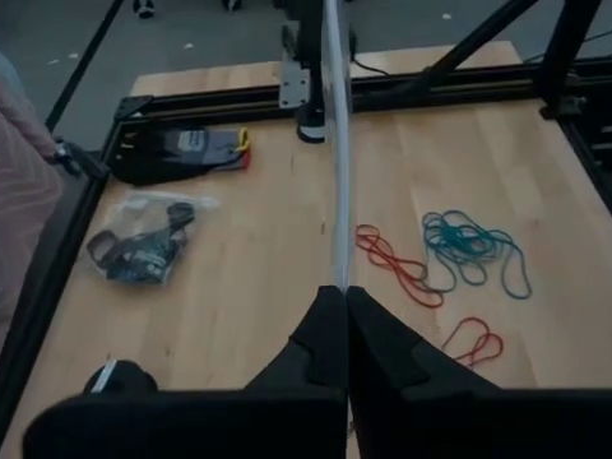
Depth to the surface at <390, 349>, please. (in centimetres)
Depth: 7.1 centimetres.
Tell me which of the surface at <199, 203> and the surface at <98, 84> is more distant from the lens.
The surface at <98, 84> is deeper.
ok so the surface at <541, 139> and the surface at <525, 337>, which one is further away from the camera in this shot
Farther: the surface at <541, 139>
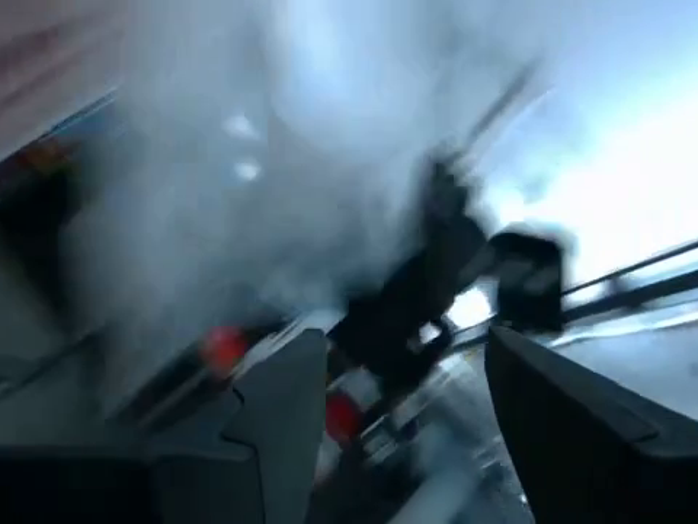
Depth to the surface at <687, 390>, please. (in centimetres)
Depth: 218.9 centimetres.
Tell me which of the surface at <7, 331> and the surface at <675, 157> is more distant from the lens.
The surface at <7, 331> is deeper.
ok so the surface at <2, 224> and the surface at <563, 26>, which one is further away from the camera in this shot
Farther: the surface at <2, 224>
